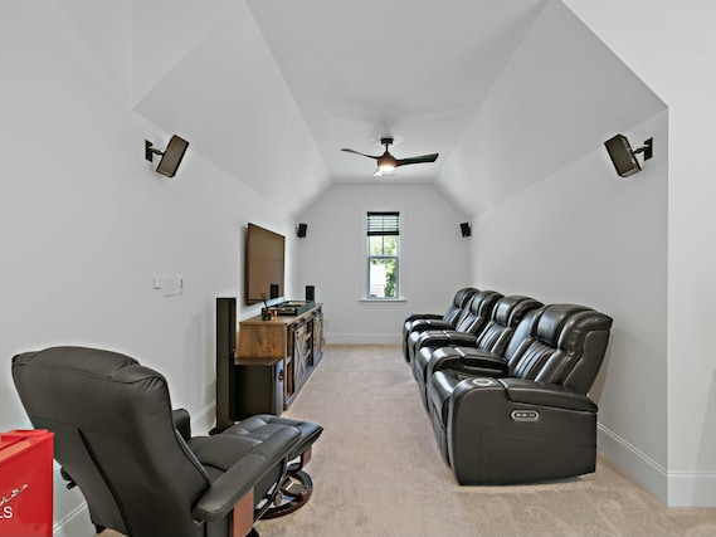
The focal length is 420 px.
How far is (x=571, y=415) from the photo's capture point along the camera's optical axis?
2430mm

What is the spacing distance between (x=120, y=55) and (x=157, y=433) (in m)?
2.00

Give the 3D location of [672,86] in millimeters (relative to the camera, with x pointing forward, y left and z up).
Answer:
(2219, -1706, 989)

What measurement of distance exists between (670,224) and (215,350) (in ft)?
11.1

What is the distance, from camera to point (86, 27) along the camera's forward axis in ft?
6.68

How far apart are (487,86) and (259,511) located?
138 inches

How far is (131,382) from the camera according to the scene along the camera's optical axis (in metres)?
1.19

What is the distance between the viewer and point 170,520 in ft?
4.58

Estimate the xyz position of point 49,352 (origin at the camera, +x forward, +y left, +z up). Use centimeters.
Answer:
(134, 95, -26)

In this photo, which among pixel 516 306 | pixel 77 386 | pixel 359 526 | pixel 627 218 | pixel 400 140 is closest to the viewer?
pixel 77 386

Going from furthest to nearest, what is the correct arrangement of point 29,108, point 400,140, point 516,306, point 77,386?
point 400,140, point 516,306, point 29,108, point 77,386

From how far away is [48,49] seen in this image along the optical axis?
72.4 inches

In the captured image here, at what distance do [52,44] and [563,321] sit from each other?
3.09 metres

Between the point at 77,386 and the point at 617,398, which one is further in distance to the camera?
the point at 617,398

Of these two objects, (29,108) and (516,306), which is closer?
(29,108)

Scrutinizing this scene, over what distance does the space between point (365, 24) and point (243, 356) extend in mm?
2898

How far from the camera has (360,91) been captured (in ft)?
12.3

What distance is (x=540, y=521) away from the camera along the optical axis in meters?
2.11

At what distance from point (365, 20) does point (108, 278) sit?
7.16 ft

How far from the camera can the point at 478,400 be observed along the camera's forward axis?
7.93 ft

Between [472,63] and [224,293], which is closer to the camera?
[472,63]

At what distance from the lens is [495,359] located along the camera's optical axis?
3360 mm

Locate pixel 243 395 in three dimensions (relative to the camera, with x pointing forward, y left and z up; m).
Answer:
(3.58, 0.96, -1.07)
